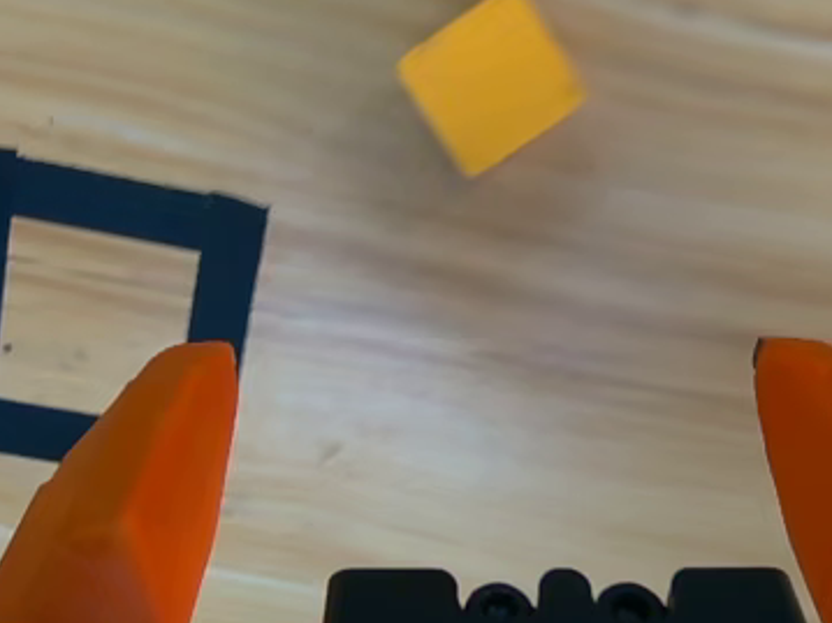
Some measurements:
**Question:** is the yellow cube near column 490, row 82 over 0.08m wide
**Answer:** no

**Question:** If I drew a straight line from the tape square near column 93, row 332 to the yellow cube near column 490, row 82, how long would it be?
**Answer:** roughly 15.8cm

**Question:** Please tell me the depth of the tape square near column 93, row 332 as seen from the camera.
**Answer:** roughly 30.3cm

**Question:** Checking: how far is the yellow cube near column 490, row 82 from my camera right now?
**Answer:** roughly 24.9cm

